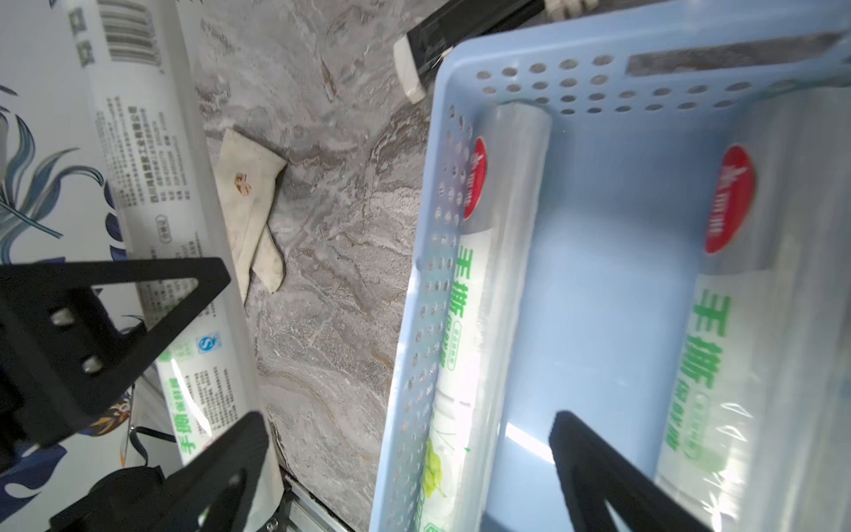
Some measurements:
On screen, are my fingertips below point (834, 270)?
yes
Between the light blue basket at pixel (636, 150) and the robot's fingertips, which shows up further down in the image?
the robot's fingertips
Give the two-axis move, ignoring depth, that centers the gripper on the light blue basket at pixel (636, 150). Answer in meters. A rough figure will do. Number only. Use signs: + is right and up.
[0.14, 0.06]
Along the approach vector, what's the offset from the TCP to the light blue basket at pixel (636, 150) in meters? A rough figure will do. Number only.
0.14
